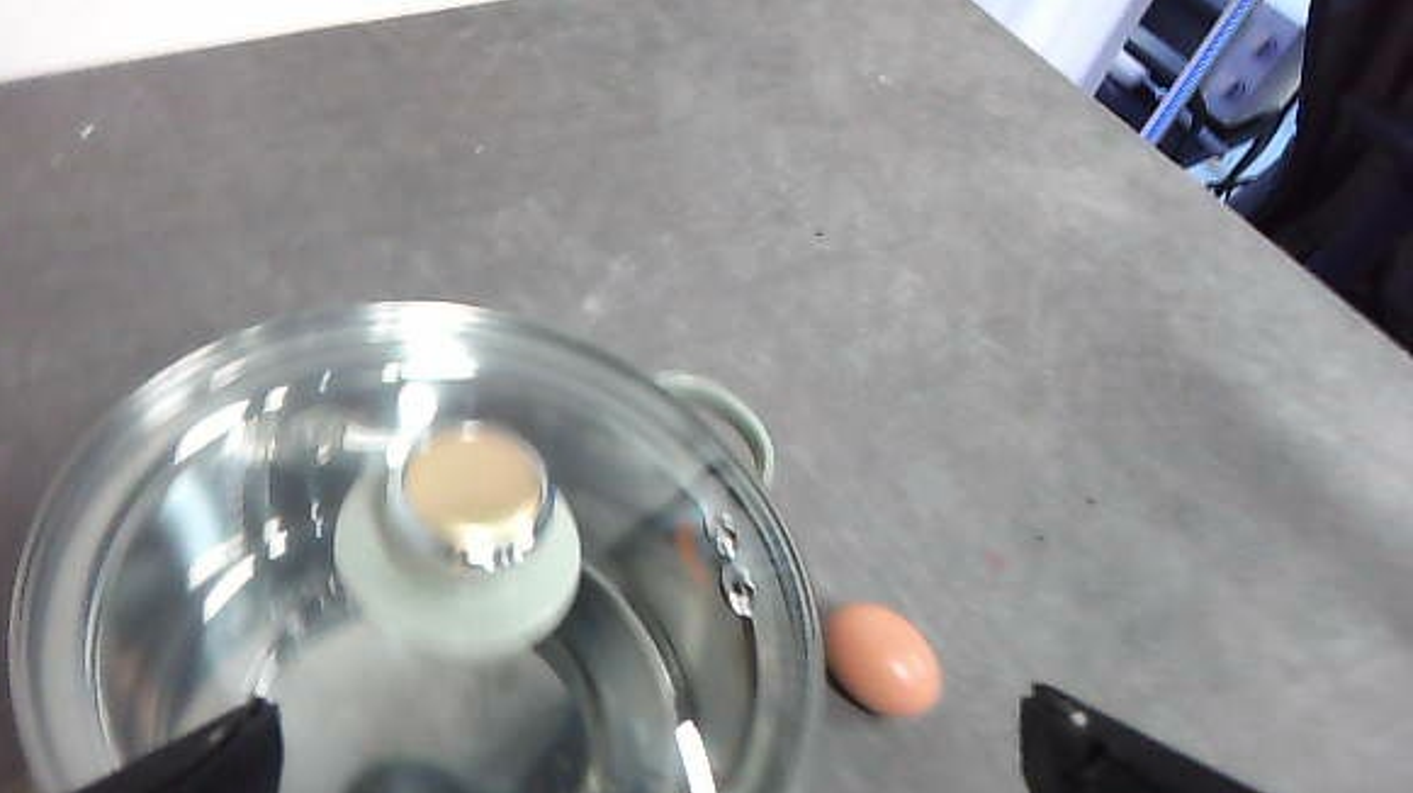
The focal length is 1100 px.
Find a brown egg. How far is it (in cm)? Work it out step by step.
Position in the image: (881, 655)
Edges: (882, 606), (882, 713)
Span in the image = 713 - 606 = 107 px
Real span ≈ 4.9 cm
Depth = focal length * real span / span in the image = 1100 * 4.9 / 107 = 50.4 cm
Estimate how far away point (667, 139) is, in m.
0.75
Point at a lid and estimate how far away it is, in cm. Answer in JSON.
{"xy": [431, 529], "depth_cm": 29.0}
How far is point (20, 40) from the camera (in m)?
0.62
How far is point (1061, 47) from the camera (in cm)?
145.0
